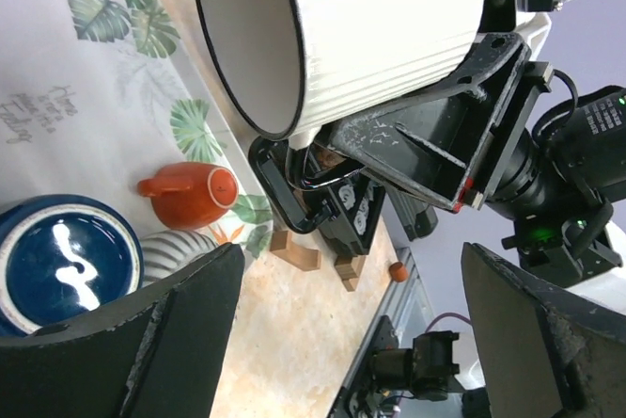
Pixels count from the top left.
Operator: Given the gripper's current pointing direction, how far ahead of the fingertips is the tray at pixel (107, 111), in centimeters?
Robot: 18.9 cm
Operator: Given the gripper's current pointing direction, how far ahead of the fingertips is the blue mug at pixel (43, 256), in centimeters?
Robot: 2.5 cm
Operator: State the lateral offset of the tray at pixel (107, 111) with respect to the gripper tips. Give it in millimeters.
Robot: left: 201 mm
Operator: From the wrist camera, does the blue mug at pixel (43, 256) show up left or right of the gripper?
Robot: left
